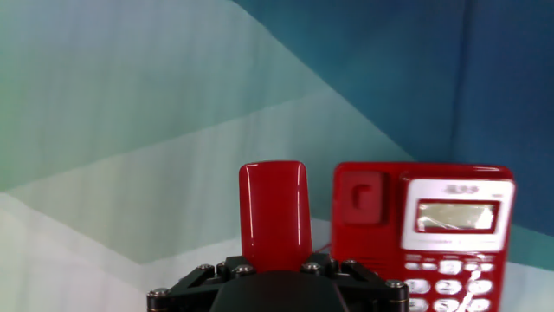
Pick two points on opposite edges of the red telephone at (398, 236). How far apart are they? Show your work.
Real size ≈ 16.1 cm
Edge pixels: (332, 234), (507, 240)
Apparent size = √((507 - 332)² + (240 - 234)²) = 175 px
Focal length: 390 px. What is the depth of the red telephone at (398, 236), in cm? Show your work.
Distance = focal length × real size / apparent size = 390 × 16.1 / 175 = 35.9 cm
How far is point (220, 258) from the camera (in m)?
0.408
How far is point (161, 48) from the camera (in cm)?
41.1
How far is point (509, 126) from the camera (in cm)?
41.7
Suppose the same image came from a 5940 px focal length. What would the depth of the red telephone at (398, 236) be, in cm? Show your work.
Distance = focal length × real size / apparent size = 5940 × 16.1 / 175 = 546.5 cm
